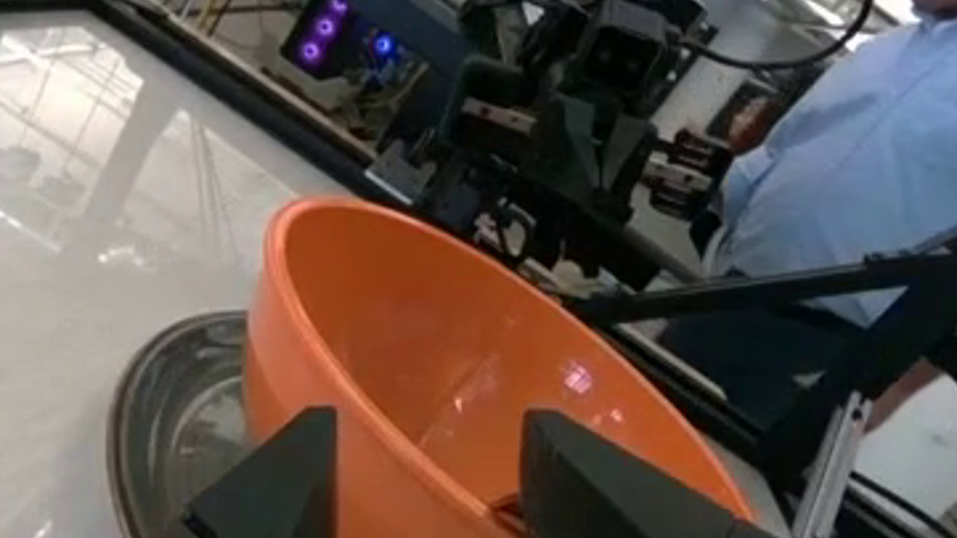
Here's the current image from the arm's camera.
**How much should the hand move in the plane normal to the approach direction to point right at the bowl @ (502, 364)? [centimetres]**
right: 5.4 cm; down: 10.3 cm

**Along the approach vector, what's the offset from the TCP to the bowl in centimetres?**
25.2 cm

